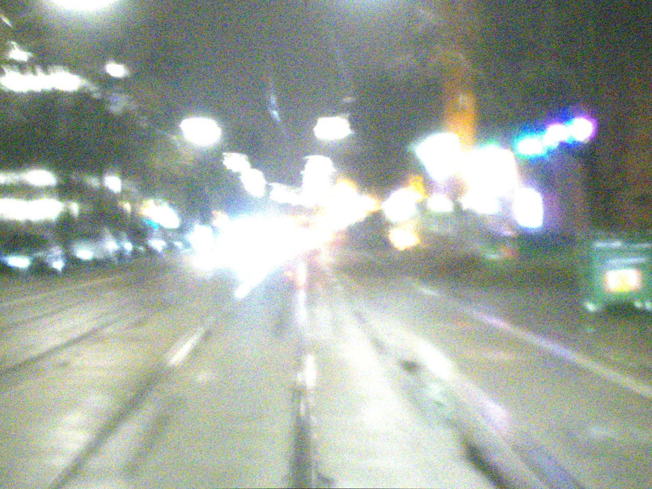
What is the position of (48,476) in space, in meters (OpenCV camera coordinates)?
(-1.78, 1.48, 8.94)

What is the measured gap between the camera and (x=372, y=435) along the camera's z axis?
34.8 feet

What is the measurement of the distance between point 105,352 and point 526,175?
29277mm

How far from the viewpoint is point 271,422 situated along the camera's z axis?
11.2 meters

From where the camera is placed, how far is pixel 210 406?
12.4 m

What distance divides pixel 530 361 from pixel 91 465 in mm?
8895

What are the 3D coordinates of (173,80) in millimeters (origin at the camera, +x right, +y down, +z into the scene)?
(-6302, -6751, 57814)

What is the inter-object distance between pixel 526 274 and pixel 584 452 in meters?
27.3

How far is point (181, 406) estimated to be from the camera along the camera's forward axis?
12.5m

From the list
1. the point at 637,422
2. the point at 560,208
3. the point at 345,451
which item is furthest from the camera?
the point at 560,208

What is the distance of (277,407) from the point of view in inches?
482

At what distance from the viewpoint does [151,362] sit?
16855 millimetres

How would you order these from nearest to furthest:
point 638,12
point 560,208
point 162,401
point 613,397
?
1. point 162,401
2. point 613,397
3. point 638,12
4. point 560,208

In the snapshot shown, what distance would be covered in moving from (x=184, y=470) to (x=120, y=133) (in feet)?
191

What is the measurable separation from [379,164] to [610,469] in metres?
56.5

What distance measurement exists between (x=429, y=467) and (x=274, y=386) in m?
4.73

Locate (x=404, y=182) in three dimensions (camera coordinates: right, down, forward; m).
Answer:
(3.67, -2.87, 65.58)

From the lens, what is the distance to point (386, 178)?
215ft

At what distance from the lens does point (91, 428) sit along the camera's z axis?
1087 cm

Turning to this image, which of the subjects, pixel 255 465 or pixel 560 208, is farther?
pixel 560 208

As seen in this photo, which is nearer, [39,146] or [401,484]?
[401,484]

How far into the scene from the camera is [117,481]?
8624 millimetres

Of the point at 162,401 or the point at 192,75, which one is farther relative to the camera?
the point at 192,75
